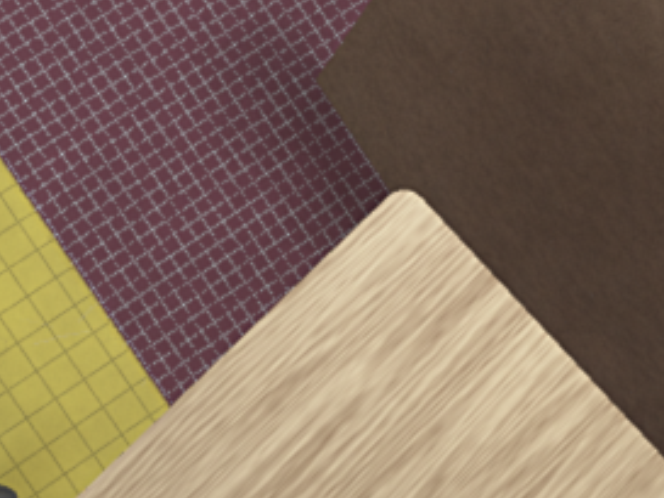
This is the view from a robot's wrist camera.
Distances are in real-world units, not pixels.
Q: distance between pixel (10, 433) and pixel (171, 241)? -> About 847mm apart.
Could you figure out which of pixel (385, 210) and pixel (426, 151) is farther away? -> That would be pixel (426, 151).
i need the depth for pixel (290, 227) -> About 1282mm.
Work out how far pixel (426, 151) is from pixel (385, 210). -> 657mm
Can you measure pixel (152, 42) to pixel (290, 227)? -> Somewhere around 292mm.
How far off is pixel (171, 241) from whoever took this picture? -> 1254mm or so.
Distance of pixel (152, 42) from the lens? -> Somewhere near 1266mm.
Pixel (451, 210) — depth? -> Roughly 1140mm.
